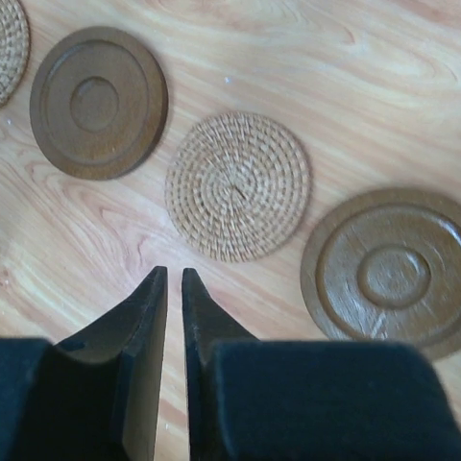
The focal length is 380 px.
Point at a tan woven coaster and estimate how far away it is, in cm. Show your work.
Location: (238, 177)
Opposite edges: (204, 253), (271, 120)
Size in the image = √((271 − 204)² + (253 − 120)²) = 149 px
True size ≈ 10.0 cm
Distance from the camera = focal length × true size / size in the image = 380 × 10.0 / 149 = 25.5 cm
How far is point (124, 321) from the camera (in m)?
0.090
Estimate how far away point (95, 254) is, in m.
0.293
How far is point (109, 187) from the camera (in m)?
0.284
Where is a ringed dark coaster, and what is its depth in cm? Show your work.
Location: (100, 90)
Opposite edges: (98, 27), (98, 179)
Size in the image = 179 − 27 = 152 px
True size ≈ 10.8 cm
Distance from the camera = focal length × true size / size in the image = 380 × 10.8 / 152 = 27.0 cm
